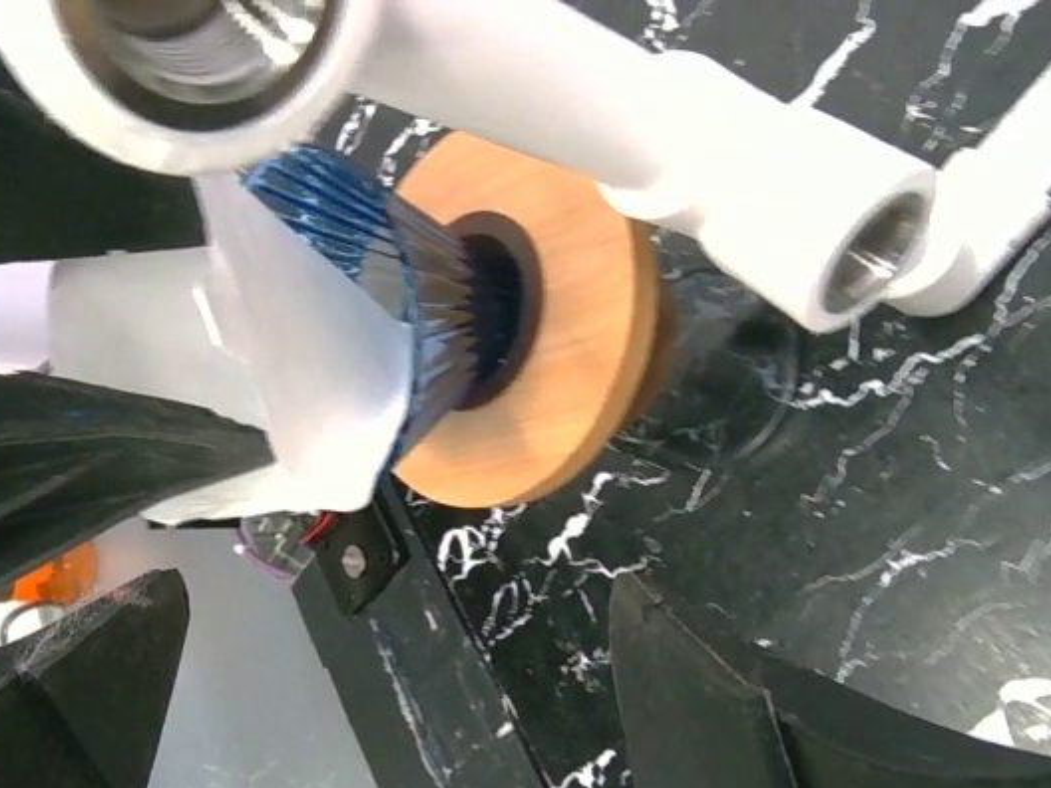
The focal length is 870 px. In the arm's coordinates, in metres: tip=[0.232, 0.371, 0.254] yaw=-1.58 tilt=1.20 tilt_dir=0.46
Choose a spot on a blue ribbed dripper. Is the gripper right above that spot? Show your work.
Blue ribbed dripper: at (442, 289)
Spot straight below the gripper: (903, 579)
Error right in the image ≈ -0.041 m
Error up in the image ≈ 0.076 m
Image right, in the arm's axes = (cos(yaw), sin(yaw)) = (cos(-1.58), sin(-1.58)) = (-0.009, -1.000)
Image up, in the arm's axes = (-sin(yaw), cos(yaw)) = (1.000, -0.009)
Move = error right × image right + error up × image up = -0.041 × (-0.009, -1.000) + 0.076 × (1.000, -0.009) = (0.076, 0.040) m
Goal = tip + move = (0.232, 0.371) + (0.076, 0.040) = (0.308, 0.411) m
Distance to move = √(0.076² + 0.040²) = 0.086 m
Lined up (within 0.02 m)? 0.086 ≥ 0.02, so no
